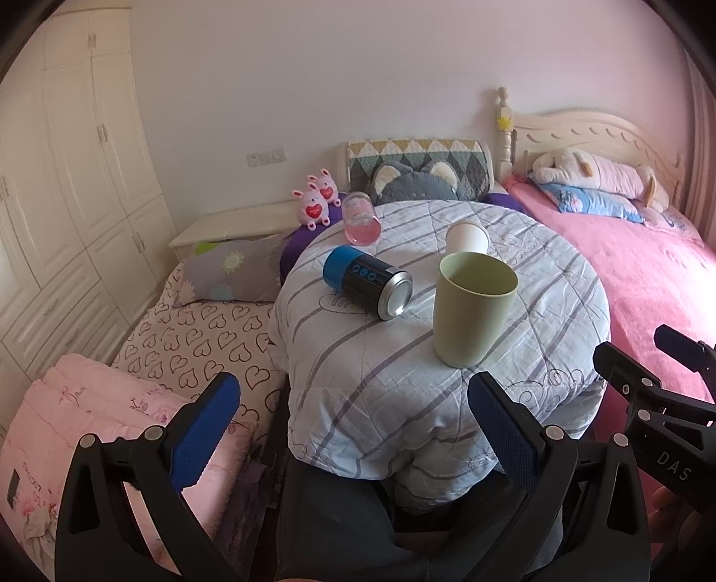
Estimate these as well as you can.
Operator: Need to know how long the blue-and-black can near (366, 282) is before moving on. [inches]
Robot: 4.9 inches
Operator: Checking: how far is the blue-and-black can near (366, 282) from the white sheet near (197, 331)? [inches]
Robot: 38.8 inches
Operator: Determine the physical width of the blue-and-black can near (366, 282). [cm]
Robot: 6.2 centimeters
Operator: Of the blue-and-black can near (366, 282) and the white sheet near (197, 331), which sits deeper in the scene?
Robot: The white sheet
